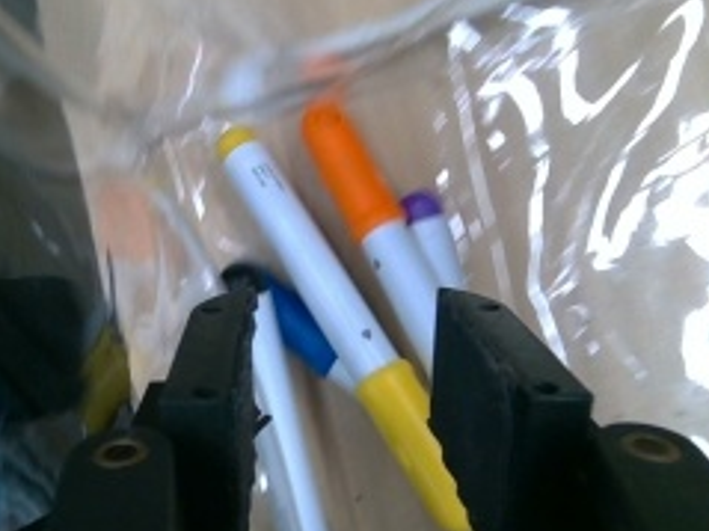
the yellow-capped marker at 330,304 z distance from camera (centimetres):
18.8
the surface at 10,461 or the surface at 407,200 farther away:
surface at 10,461
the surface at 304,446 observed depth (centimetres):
19.4
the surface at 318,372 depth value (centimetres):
19.6
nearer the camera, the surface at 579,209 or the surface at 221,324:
surface at 221,324
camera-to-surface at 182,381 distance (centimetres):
7.5
